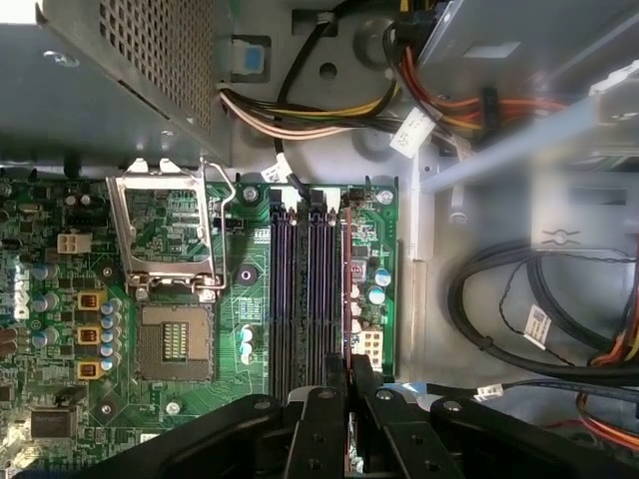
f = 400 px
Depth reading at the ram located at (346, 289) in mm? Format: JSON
{"result_mm": 204}
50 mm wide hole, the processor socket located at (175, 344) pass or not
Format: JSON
{"result": true}
